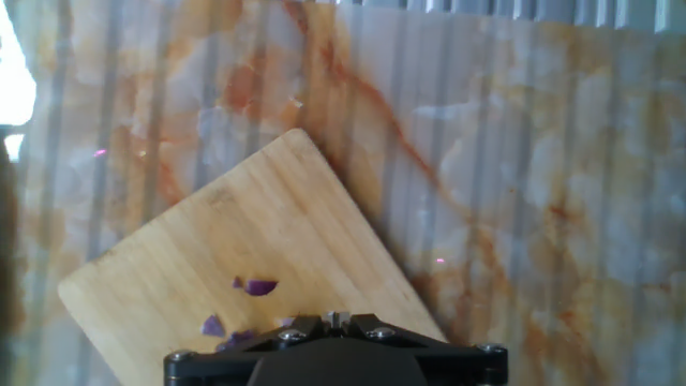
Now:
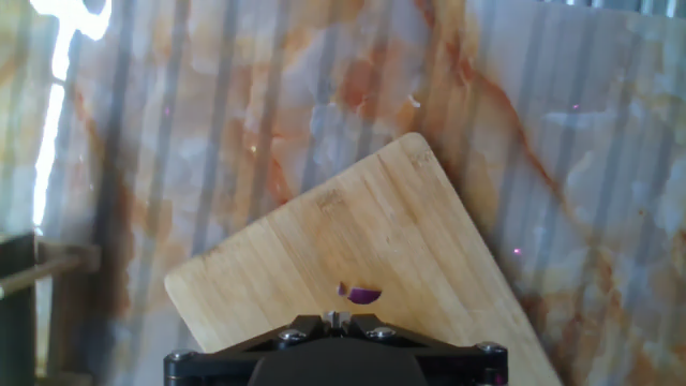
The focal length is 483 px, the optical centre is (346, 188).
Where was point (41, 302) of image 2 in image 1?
out of view
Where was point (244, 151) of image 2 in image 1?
[133, 157]
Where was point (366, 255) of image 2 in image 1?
[258, 248]
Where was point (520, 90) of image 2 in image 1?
[392, 87]
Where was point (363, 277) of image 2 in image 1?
[259, 269]
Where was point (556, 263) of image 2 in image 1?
[440, 243]
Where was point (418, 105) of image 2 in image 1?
[300, 105]
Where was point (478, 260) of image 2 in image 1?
[365, 243]
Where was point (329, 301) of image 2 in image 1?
[227, 296]
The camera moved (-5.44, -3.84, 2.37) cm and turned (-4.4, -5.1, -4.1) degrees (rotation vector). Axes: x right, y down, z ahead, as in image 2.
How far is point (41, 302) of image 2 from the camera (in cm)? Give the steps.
Match in image 1: out of view, so can't triangulate
Depth ≈ 39.4 cm
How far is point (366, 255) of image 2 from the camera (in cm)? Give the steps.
Match in image 1: (258, 248)
Lens distortion: small
With the camera's turn undone = (258, 248) rotated by (4.4, 5.1, 4.1) degrees = (300, 205)
Parallax in x = 300 - 366 = -66 px
Pixels from centre = 300 - 346 = -46 px
Depth = (focal length * move right - pixels from centre * move ahead) / parallax = (483 * (-5.44) - (-46) * 2.37) / (-66) = (-2627.52 - (-109.02)) / (-66) = -2518.5 / (-66) = 38.2 cm
